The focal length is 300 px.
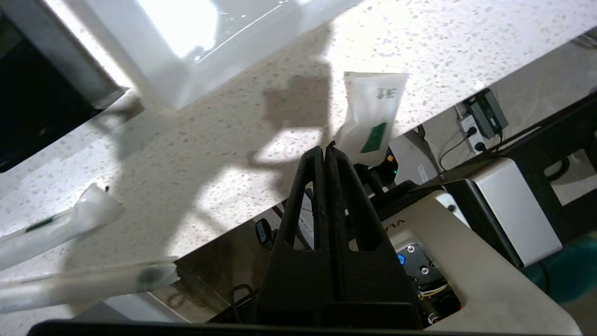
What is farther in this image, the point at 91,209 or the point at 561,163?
the point at 561,163

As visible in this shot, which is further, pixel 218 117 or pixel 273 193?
pixel 273 193

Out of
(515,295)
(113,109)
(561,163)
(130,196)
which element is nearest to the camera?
(515,295)

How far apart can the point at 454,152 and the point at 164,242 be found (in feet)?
4.58

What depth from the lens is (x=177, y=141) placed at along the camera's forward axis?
27.2 cm

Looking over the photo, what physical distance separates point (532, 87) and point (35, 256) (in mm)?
1757

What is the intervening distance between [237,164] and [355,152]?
11.3 centimetres

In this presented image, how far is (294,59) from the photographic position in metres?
0.26

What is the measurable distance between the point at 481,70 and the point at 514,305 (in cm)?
20.6

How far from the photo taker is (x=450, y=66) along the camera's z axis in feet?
0.92

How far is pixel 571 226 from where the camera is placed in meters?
0.39

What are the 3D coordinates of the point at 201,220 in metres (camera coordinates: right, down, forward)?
(-0.104, 0.051, 0.316)

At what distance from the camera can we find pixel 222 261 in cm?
96.1

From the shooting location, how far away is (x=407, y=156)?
1.08 m

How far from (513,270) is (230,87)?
264 mm

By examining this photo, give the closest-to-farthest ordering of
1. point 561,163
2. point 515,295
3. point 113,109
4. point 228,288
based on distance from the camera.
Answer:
point 515,295, point 113,109, point 561,163, point 228,288

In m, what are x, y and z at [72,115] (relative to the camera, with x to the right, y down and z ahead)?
(-0.153, -0.038, 0.202)

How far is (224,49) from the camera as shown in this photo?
12.82 inches

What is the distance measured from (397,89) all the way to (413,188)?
0.22 m

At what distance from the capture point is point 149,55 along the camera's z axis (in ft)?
0.87

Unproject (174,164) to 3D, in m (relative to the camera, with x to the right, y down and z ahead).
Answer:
(-0.118, -0.006, 0.281)

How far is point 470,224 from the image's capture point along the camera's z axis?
0.40 meters
